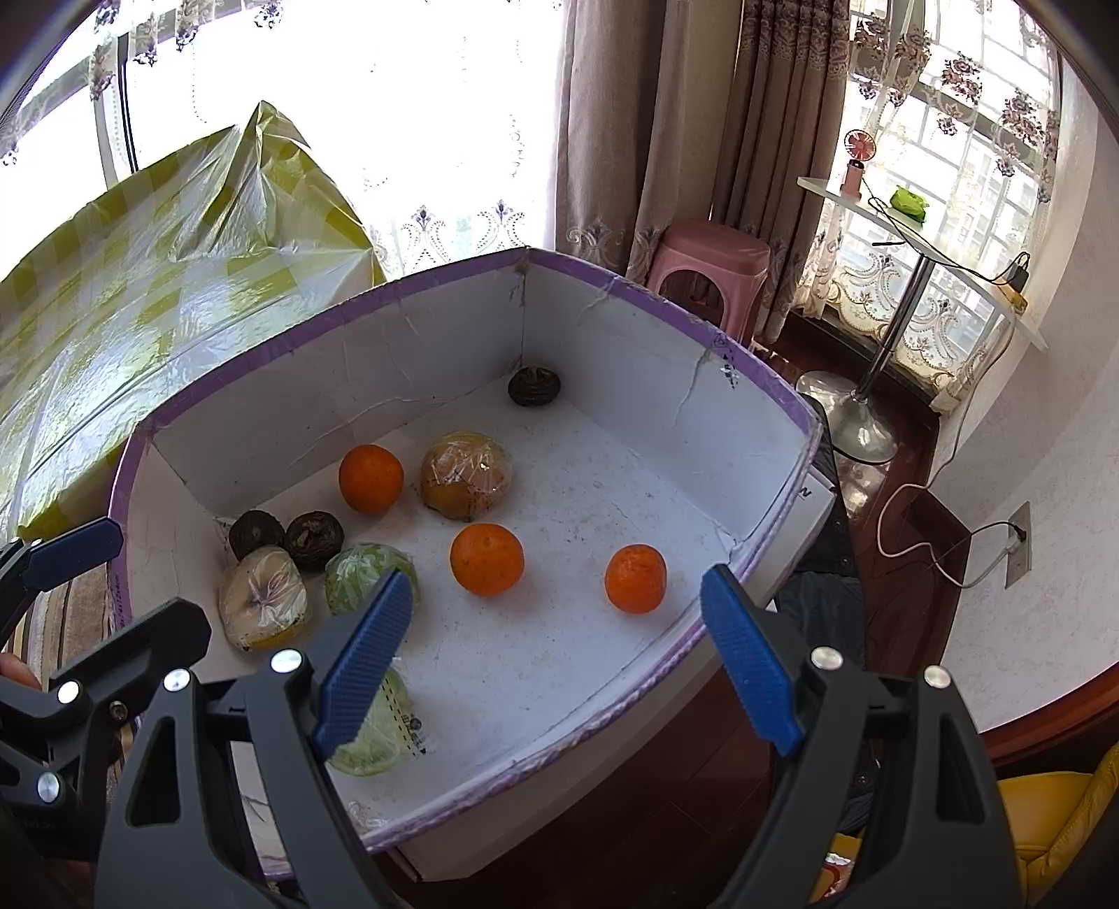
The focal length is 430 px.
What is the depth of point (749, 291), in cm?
94.2
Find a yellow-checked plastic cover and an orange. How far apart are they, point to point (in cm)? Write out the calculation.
Yellow-checked plastic cover: pixel (231, 241), depth ≈ 31.5 cm
Orange: pixel (487, 556), depth ≈ 21.9 cm
Difference in the image plane ≈ 42.3 cm
Depth difference = 31.5 - 21.9 = 9.6 cm
Straight-line distance = sqrt(difference in the image plane^2 + depth difference^2) = sqrt(42.3^2 + 9.6^2) = 43.4 cm
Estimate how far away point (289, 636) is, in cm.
18.8
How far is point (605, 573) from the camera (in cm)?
25.1
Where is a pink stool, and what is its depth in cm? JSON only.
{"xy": [728, 256], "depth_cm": 91.4}
